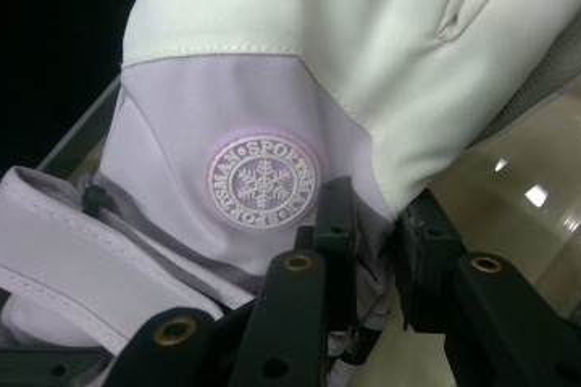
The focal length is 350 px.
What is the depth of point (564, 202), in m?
0.157
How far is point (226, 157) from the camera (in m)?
0.089
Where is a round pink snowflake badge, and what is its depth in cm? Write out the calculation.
Pixel: (263, 183)
Endpoints: (208, 182), (317, 182)
Apparent size = 317 - 208 = 109 px
Real size ≈ 2.8 cm
Depth = focal length · real size / apparent size = 350 · 2.8 / 109 = 9.0 cm
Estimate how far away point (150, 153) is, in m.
0.093
